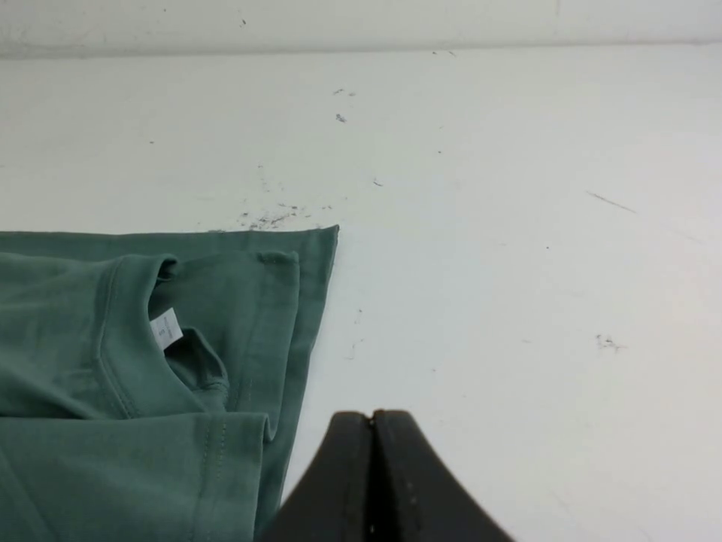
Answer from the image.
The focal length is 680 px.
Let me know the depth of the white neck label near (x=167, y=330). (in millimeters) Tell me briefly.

Close to 328 millimeters.

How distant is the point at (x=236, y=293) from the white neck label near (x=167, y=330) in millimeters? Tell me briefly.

approx 60 millimeters

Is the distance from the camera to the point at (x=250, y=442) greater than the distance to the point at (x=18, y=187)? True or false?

False.

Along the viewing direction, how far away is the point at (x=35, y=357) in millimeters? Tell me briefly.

It's about 320 millimeters away.

